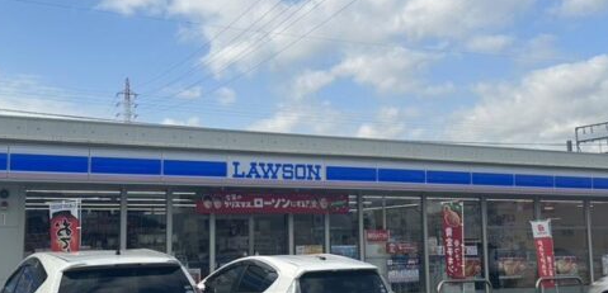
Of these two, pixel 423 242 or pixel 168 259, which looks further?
pixel 423 242

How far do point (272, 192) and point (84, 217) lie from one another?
4.04 metres

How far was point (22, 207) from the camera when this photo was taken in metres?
13.7

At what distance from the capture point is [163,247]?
49.0ft

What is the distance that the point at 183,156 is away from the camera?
14.4 metres

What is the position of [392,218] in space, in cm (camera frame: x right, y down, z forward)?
(218, 178, 1765)

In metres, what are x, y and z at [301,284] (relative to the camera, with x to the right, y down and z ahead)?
(-0.03, 1.56, 8.08)

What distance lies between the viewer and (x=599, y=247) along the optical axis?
20.7m

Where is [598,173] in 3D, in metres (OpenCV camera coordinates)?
(8.03, 0.73, 19.66)

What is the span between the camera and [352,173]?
16072mm

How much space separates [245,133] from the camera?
606 inches

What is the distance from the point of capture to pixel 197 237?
50.4 ft

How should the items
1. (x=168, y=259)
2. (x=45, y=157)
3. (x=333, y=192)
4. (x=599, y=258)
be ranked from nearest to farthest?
1. (x=168, y=259)
2. (x=45, y=157)
3. (x=333, y=192)
4. (x=599, y=258)

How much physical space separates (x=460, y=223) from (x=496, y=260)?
1907mm

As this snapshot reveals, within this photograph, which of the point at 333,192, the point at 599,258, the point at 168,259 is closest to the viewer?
the point at 168,259

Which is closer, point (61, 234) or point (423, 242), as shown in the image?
point (61, 234)

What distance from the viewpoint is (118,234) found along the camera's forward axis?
47.9ft

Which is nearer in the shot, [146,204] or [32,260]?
[32,260]

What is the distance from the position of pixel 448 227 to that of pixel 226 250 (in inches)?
227

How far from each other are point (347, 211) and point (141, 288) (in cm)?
1044

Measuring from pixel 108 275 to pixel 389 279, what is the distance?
11394 millimetres

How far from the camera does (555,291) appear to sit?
64.4 feet

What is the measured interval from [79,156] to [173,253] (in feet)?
9.77
